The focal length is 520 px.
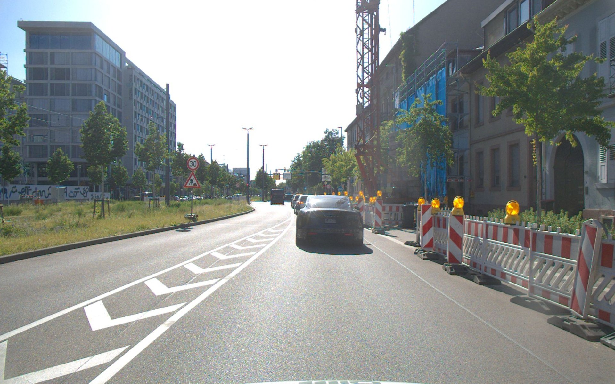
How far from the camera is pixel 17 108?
16011 mm

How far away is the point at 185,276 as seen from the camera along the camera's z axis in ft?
30.8

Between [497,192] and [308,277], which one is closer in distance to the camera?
[308,277]

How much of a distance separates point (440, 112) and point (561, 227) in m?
18.5

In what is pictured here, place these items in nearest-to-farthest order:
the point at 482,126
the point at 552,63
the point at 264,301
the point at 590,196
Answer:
1. the point at 264,301
2. the point at 552,63
3. the point at 590,196
4. the point at 482,126

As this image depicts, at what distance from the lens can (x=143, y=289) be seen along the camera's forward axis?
810cm

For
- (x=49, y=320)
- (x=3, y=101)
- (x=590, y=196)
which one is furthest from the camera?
(x=590, y=196)

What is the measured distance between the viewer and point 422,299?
25.1ft

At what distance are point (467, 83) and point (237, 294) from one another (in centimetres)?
2700

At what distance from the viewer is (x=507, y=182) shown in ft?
85.8

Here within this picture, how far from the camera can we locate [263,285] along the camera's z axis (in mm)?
8683

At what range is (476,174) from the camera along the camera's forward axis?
30.3m

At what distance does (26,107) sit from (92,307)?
12.3m

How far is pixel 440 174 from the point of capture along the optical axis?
31.7 meters

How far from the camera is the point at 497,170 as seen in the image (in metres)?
27.6

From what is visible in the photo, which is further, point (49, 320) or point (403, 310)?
point (403, 310)

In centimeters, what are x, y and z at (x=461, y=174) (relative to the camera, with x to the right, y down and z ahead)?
(962, -88, 3342)

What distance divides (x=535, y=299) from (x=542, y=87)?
8.38 meters

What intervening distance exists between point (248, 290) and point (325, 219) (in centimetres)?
628

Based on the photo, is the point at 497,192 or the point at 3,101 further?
the point at 497,192

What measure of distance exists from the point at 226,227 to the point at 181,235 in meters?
4.23

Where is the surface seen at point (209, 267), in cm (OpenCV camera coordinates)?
(-211, 153, 1052)

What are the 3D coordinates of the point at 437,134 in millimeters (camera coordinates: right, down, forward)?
(6319, -2643, 26218)
